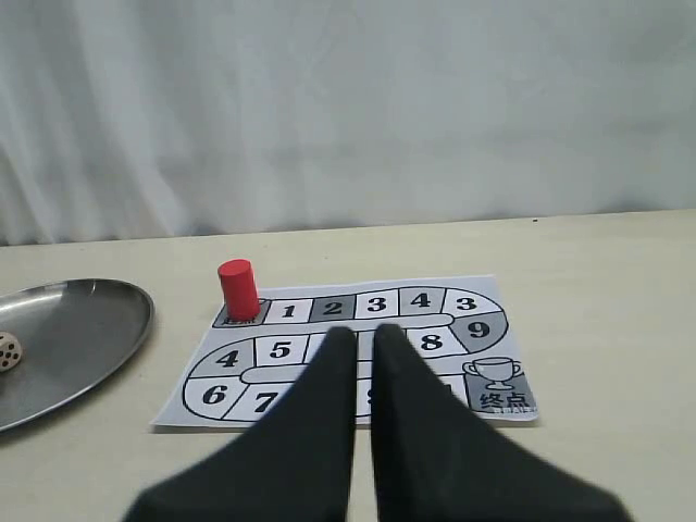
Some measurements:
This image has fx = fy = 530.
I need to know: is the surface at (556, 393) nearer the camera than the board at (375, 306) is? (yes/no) Yes
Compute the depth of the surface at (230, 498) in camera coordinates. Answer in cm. Looks like 5.4 centimetres.
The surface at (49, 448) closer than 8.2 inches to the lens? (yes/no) No
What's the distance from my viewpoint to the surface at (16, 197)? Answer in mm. The depth is 786 millimetres.
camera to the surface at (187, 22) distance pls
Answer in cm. It's about 65.3 centimetres away.
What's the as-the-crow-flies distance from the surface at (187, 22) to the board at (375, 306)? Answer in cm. It's about 41.1 centimetres.
